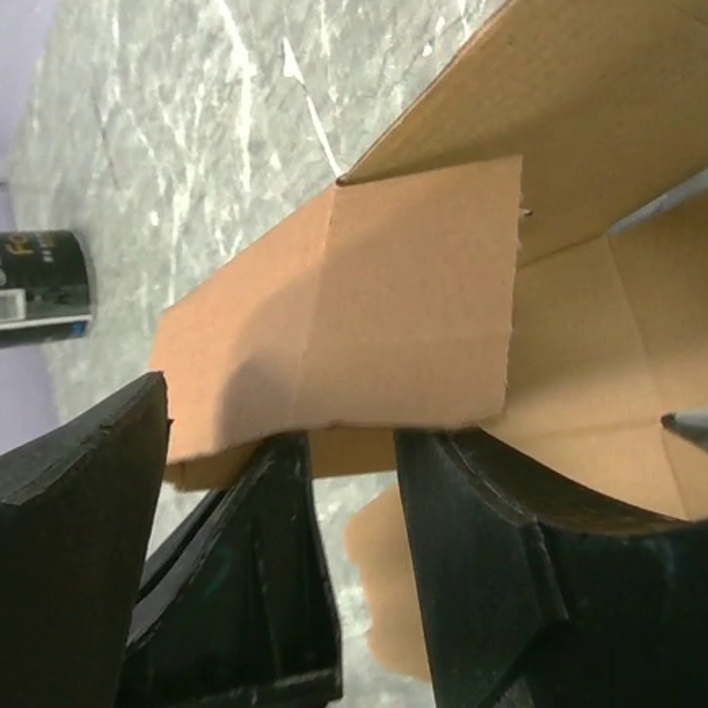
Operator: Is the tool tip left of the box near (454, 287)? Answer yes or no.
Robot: Yes.
